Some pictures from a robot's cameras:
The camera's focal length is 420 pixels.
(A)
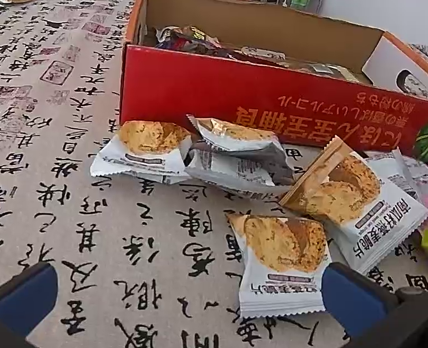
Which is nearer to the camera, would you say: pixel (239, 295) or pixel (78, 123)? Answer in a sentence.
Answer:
In the depth comparison of pixel (239, 295) and pixel (78, 123), the closer one is pixel (239, 295).
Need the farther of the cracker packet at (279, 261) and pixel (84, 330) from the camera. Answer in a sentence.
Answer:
As for the cracker packet at (279, 261) and pixel (84, 330), the farther away is the cracker packet at (279, 261).
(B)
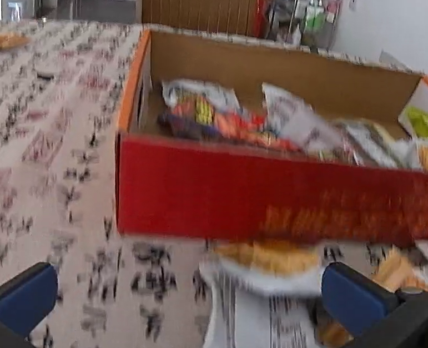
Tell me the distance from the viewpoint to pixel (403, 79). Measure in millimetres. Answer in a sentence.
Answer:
The distance between the camera and pixel (403, 79) comes out to 436 mm.
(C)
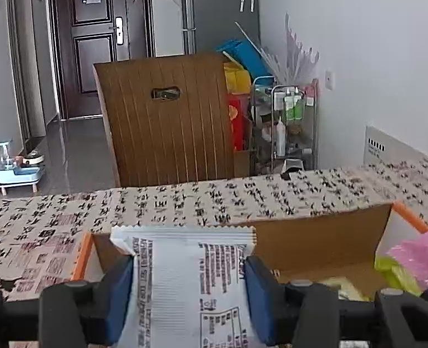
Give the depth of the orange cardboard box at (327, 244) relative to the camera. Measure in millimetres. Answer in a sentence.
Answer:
Looking through the camera, the orange cardboard box at (327, 244) is about 424 mm away.
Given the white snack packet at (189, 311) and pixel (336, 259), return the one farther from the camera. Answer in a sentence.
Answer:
In terms of distance to the camera, between the white snack packet at (189, 311) and pixel (336, 259) the larger belongs to pixel (336, 259).
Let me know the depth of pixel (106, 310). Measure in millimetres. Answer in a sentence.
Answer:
The picture puts pixel (106, 310) at a depth of 96 mm.
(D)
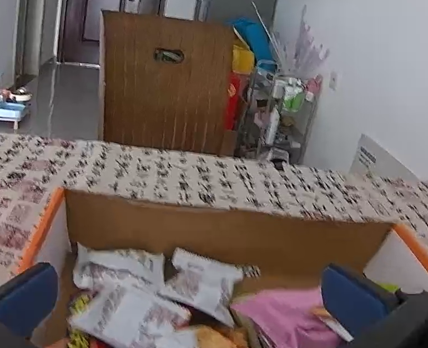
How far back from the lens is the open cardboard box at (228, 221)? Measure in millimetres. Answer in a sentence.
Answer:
The estimated depth of the open cardboard box at (228, 221) from the camera is 363 mm.
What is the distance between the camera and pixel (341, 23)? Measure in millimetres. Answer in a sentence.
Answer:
Seen from the camera, pixel (341, 23) lies at a depth of 1829 mm.
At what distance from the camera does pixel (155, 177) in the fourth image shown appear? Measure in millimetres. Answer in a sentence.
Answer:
The distance from the camera to pixel (155, 177) in the fourth image shown is 544 mm.
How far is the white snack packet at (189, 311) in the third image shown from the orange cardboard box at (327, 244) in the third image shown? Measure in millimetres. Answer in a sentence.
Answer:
In the real scene, the white snack packet at (189, 311) in the third image shown and the orange cardboard box at (327, 244) in the third image shown are separated by 324 mm, point to point.
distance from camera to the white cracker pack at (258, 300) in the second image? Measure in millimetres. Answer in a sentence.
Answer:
Measured from the camera, the white cracker pack at (258, 300) in the second image is 197 mm away.
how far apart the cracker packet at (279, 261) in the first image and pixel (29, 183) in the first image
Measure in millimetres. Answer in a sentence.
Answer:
The 3D distance between the cracker packet at (279, 261) in the first image and pixel (29, 183) in the first image comes to 157 mm.
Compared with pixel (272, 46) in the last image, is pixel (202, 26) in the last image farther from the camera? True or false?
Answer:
false
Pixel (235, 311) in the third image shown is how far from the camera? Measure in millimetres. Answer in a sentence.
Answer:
Along the camera's viewing axis, pixel (235, 311) in the third image shown is 127 mm out.
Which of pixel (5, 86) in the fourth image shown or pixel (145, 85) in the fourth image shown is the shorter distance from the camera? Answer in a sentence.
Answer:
Between pixel (5, 86) in the fourth image shown and pixel (145, 85) in the fourth image shown, the lens is nearest to pixel (145, 85) in the fourth image shown.
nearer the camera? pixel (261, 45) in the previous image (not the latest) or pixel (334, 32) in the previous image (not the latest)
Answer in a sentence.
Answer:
Pixel (261, 45) in the previous image (not the latest) and pixel (334, 32) in the previous image (not the latest) differ in depth, and the closer of them is pixel (334, 32) in the previous image (not the latest).
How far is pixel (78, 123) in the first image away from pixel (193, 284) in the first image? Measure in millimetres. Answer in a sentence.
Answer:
The actual distance between pixel (78, 123) in the first image and pixel (193, 284) in the first image is close to 165 mm.
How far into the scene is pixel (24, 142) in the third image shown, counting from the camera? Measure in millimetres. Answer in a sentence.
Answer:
From the lens, pixel (24, 142) in the third image shown is about 3307 mm away.
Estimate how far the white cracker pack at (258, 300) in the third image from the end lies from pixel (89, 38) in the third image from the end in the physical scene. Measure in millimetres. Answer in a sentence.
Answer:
Pixel (89, 38) in the third image from the end and the white cracker pack at (258, 300) in the third image from the end sit about 490 mm from each other.
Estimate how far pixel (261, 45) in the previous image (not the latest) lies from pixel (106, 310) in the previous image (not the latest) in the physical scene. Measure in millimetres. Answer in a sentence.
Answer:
Between pixel (106, 310) in the previous image (not the latest) and pixel (261, 45) in the previous image (not the latest), the distance is 3053 mm.
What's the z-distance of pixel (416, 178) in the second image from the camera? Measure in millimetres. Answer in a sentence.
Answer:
The estimated depth of pixel (416, 178) in the second image from the camera is 234 mm.
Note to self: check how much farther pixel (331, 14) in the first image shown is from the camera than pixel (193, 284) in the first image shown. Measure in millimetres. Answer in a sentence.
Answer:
Depth-wise, pixel (331, 14) in the first image shown exceeds pixel (193, 284) in the first image shown by 1753 mm.
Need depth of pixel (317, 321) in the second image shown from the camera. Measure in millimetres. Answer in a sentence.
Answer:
Seen from the camera, pixel (317, 321) in the second image shown lies at a depth of 193 mm.
